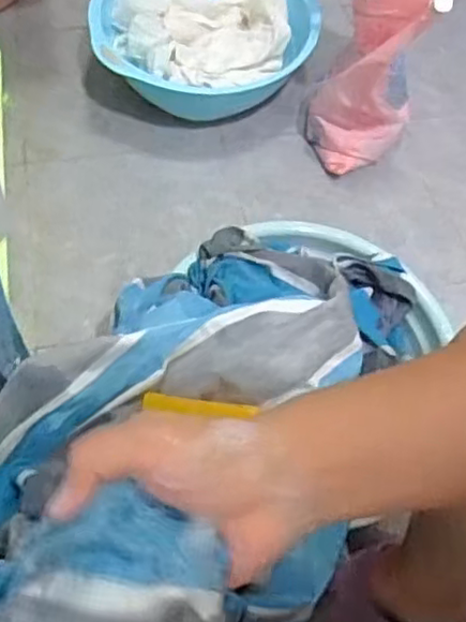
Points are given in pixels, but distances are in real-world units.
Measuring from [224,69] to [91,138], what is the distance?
9.24 inches

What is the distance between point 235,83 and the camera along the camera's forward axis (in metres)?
0.996

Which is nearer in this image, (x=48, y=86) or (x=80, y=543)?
(x=80, y=543)

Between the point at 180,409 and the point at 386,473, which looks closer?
the point at 386,473

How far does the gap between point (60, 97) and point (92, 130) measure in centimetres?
8.9

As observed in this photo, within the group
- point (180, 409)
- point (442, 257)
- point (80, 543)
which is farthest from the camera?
point (442, 257)

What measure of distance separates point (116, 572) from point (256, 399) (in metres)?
0.323

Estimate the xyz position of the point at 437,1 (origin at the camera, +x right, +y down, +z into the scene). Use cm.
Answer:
(23.9, -36.1, 76.4)

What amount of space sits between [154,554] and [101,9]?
3.025 ft

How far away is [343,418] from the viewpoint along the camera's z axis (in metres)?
0.325

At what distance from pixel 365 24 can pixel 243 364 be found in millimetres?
531

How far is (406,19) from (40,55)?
23.82 inches

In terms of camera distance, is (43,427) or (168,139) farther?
(168,139)

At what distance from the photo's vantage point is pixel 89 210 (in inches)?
37.81

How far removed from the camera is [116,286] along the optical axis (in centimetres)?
90.6

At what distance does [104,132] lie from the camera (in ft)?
3.422

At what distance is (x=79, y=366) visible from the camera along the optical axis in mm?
642

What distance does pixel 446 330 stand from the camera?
80.3 centimetres

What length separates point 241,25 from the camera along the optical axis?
1.074 m

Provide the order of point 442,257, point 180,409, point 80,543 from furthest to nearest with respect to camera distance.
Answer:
point 442,257, point 180,409, point 80,543

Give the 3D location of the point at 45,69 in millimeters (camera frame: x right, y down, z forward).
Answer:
(-313, -402, 1083)

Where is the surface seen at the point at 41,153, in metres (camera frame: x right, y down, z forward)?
(-0.290, -0.237, 0.998)

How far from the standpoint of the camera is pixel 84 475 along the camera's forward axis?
11.93 inches
